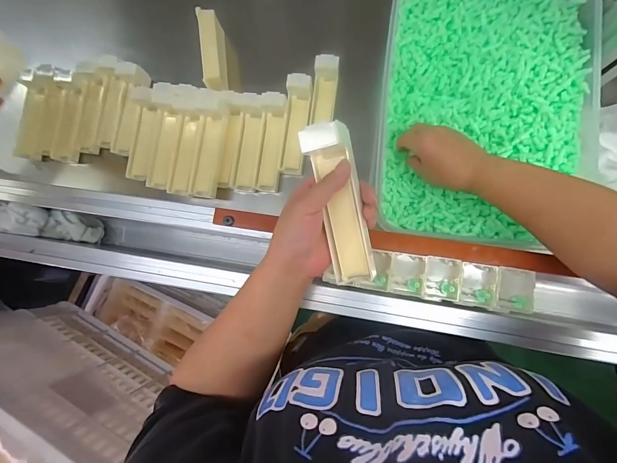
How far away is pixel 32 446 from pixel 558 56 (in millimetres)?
766

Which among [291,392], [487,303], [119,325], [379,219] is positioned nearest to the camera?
[291,392]

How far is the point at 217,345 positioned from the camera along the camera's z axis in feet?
1.02

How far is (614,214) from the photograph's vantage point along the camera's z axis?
0.28m

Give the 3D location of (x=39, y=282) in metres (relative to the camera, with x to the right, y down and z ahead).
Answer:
(-0.744, 0.140, 0.927)

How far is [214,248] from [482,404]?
44.1 centimetres

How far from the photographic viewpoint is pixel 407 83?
1.488ft

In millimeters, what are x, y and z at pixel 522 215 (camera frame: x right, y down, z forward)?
(217, -16, 338)

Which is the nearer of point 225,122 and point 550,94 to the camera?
point 550,94

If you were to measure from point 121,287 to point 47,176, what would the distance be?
450 millimetres

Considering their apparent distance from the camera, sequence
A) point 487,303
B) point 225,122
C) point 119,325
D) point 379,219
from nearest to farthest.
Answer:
point 487,303 < point 379,219 < point 225,122 < point 119,325

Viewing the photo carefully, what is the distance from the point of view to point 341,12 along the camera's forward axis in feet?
6.62

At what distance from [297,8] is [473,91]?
1.95 meters

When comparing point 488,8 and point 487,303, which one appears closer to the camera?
point 487,303

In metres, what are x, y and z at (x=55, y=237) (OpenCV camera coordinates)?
(-0.368, 0.009, 0.487)

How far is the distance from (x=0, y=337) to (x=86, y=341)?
0.737 ft

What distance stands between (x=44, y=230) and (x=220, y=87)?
1.070ft

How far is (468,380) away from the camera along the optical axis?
245 millimetres

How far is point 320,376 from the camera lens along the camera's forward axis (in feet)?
0.88

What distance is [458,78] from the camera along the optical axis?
448mm

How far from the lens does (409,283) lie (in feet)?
1.18

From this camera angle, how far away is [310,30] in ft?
6.75

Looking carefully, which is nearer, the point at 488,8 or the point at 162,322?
the point at 488,8
